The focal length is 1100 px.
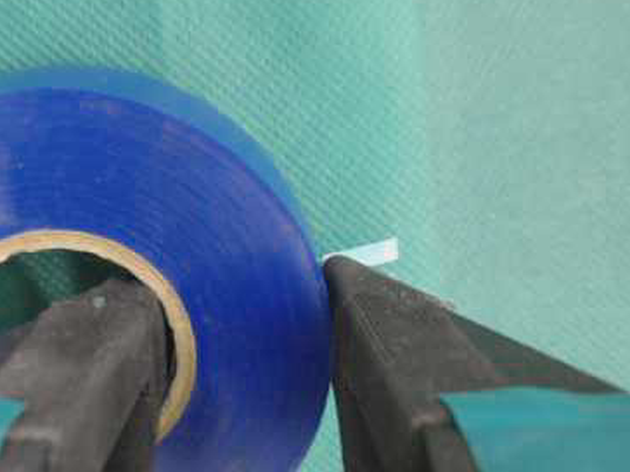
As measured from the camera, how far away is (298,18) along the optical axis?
0.17m

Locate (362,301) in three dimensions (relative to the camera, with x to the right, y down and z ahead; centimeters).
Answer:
(0.6, 0.8, 13.0)

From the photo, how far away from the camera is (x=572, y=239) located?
0.616 feet

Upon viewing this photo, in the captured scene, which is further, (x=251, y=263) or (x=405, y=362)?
(x=251, y=263)

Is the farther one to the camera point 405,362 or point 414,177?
point 414,177

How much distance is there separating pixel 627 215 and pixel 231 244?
77 millimetres

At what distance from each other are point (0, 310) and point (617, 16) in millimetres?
109

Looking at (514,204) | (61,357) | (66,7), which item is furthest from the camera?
(514,204)

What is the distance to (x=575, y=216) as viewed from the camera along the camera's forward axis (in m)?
0.19

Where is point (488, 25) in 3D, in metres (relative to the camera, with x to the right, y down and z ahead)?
(0.027, -0.033, 0.177)

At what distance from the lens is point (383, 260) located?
7.06 inches

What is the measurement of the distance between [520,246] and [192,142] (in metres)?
0.07

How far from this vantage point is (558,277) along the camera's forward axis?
0.621 feet

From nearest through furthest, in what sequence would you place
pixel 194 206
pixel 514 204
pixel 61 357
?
pixel 61 357
pixel 194 206
pixel 514 204

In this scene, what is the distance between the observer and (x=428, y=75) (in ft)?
0.58

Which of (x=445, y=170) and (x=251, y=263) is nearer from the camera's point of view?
(x=251, y=263)

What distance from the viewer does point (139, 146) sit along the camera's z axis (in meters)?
0.14

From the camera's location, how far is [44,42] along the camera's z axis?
0.17 metres

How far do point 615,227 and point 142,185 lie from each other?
3.40 inches

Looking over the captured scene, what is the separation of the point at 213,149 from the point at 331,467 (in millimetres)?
70

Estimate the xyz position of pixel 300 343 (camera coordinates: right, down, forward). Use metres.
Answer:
(-0.002, 0.015, 0.150)

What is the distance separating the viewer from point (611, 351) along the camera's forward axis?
194mm
